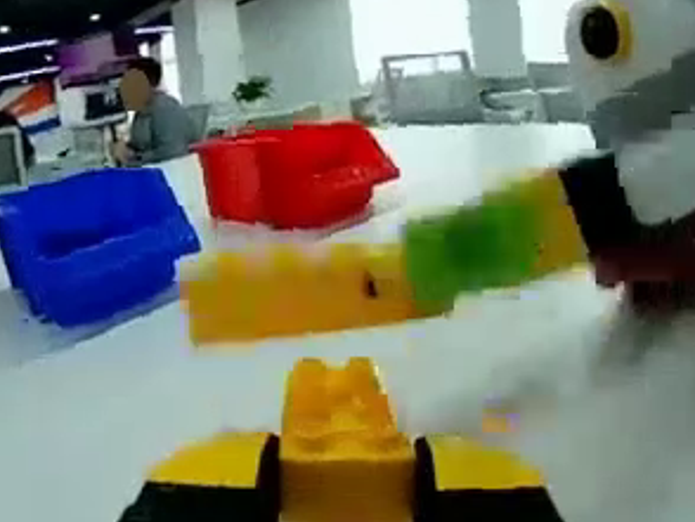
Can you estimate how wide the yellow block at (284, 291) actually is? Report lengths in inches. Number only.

0.8

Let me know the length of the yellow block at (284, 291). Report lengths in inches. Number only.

2.0

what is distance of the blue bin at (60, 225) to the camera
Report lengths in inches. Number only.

15.2

